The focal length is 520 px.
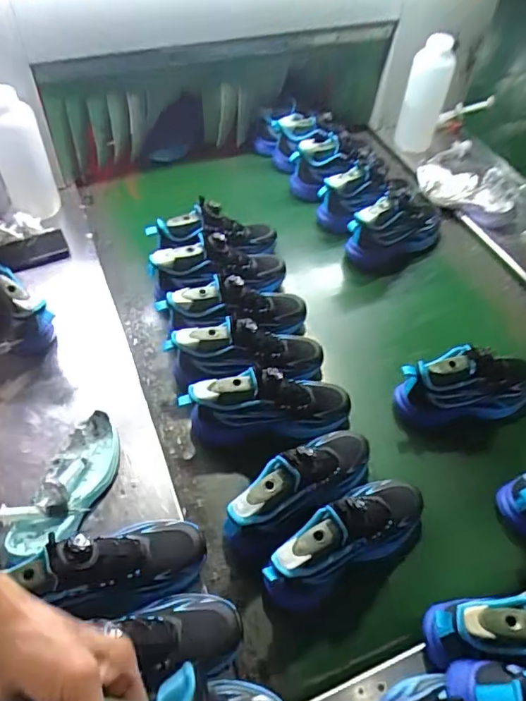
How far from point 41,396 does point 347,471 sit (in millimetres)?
497

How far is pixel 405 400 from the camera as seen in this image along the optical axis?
0.83 m

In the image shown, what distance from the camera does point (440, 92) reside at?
3.848 feet

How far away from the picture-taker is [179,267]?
2.989 ft

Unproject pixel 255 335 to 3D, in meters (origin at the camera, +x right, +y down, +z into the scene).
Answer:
(-0.012, -0.024, 0.830)

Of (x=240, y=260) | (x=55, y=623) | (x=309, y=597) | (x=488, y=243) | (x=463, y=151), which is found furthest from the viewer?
(x=463, y=151)

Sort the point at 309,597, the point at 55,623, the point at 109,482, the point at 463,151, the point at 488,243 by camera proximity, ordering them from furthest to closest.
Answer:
the point at 463,151 > the point at 488,243 > the point at 109,482 > the point at 309,597 > the point at 55,623

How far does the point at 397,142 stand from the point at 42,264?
2.890ft

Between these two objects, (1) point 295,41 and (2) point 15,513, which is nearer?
(2) point 15,513

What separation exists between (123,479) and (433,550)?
475mm

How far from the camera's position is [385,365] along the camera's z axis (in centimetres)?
92.6

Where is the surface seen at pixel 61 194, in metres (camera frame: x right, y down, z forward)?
(-0.440, -0.340, 1.142)

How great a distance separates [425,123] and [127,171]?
0.72 m

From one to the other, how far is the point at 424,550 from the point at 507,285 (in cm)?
53.3

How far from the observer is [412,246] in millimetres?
1050

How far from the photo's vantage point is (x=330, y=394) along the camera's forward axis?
0.83m

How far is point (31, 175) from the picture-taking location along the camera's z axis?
43.51 inches

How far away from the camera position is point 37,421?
0.82 meters

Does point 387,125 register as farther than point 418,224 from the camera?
Yes

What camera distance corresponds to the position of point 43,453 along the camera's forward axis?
2.550 feet

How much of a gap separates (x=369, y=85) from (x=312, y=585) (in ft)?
3.65

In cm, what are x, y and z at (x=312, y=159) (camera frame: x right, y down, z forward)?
(10.5, -41.1, 112.2)

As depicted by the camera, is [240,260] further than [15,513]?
Yes
